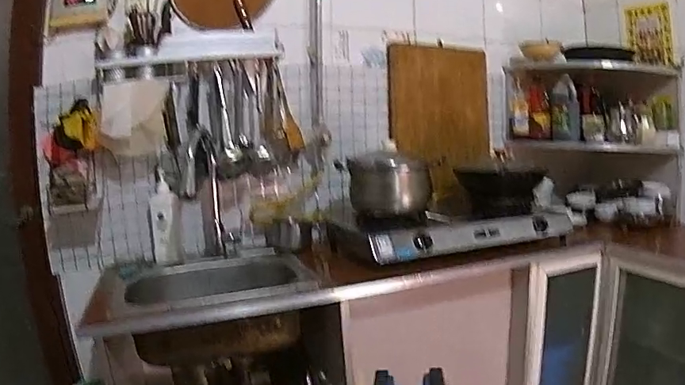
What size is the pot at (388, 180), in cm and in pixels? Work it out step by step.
Actual size ≈ 24.1 cm
Edges: (350, 197), (429, 170)
Size in the image = √((429 - 350)² + (197 - 170)²) = 83 px
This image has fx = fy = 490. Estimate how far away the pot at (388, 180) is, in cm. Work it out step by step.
Depth = focal length × actual size / size in the image = 490 × 24.1 / 83 = 142.3 cm
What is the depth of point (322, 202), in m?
1.64
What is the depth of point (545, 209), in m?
1.61
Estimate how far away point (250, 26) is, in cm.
141.1
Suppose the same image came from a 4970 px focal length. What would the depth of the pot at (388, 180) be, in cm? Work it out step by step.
Depth = focal length × actual size / size in the image = 4970 × 24.1 / 83 = 1443.1 cm
